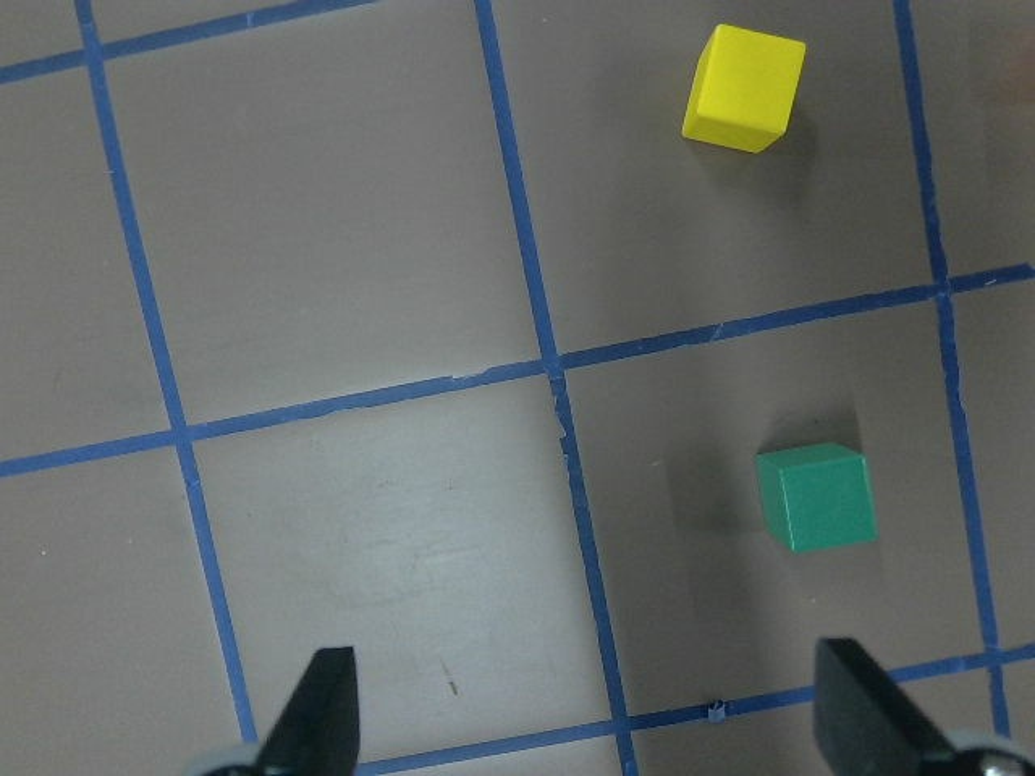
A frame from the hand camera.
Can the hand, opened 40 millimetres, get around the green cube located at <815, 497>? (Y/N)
N
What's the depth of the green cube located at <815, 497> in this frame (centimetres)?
42.2
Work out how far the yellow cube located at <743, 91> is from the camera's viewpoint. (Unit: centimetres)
39.9
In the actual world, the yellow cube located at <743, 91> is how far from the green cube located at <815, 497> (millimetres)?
226
